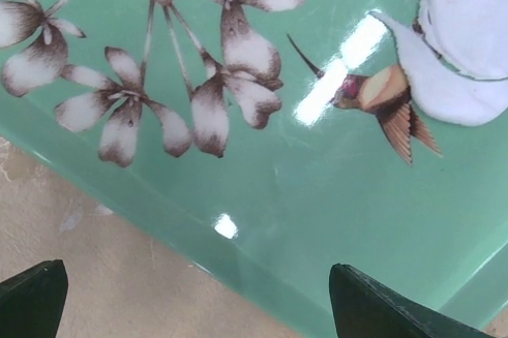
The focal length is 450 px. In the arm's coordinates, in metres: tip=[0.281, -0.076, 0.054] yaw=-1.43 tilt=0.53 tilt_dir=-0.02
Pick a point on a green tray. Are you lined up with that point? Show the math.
Green tray: at (452, 223)
Spot straight below the gripper: (190, 226)
Error right in the image ≈ 0.124 m
Error up in the image ≈ -0.003 m
Image right, in the arm's axes = (cos(yaw), sin(yaw)) = (cos(-1.43), sin(-1.43)) = (0.140, -0.990)
Image up, in the arm's axes = (-sin(yaw), cos(yaw)) = (0.990, 0.140)
Move = error right * image right + error up * image up = 0.124 * (0.140, -0.990) + (-0.003) * (0.990, 0.140) = (0.014, -0.123) m
New position = tip + move = (0.281, -0.076) + (0.014, -0.123) = (0.295, -0.199) m
Length of the move = sqrt(0.014^2 + (-0.123)^2) = 0.124 m
Lined up (within 0.02 m)? 0.124 >= 0.02, so no
